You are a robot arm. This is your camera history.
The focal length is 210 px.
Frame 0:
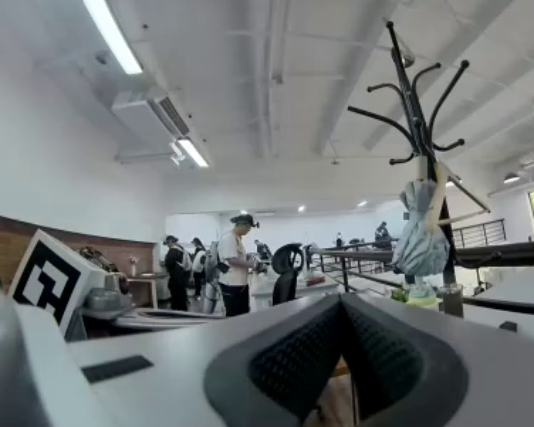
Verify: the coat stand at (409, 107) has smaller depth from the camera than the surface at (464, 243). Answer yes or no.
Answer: Yes.
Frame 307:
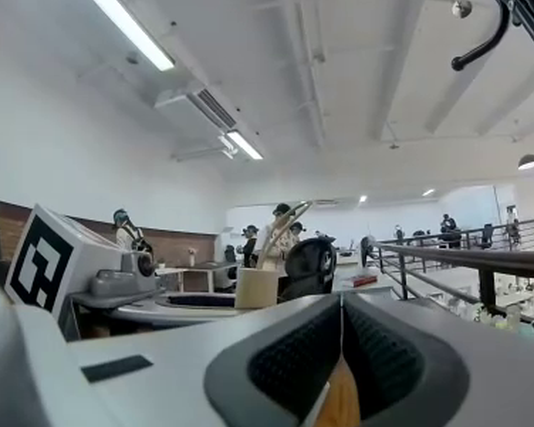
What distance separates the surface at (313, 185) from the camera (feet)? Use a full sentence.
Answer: Along the camera's viewing axis, the surface at (313, 185) is 15.0 feet out.
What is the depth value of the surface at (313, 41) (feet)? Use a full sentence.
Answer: In camera coordinates, the surface at (313, 41) has a depth of 6.6 feet.
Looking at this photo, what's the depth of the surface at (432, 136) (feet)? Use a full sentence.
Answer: Relative to the camera, the surface at (432, 136) sits at a depth of 11.2 feet.
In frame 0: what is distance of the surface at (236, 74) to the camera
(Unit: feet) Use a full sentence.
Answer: From where the picture was taken, the surface at (236, 74) is about 8.8 feet away.
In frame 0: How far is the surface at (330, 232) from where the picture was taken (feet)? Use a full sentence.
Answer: The surface at (330, 232) sits 16.2 feet from the camera.
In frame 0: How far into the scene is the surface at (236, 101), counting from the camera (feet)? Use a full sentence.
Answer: The surface at (236, 101) appears at a camera distance of 10.6 feet.
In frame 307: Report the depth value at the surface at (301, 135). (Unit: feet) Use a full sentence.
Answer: The surface at (301, 135) sits 14.1 feet from the camera.
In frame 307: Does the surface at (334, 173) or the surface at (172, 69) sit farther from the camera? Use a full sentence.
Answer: Seen from the camera, of the surface at (334, 173) and the surface at (172, 69) the further one is the surface at (334, 173).
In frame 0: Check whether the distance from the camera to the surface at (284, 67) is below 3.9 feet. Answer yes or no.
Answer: No.
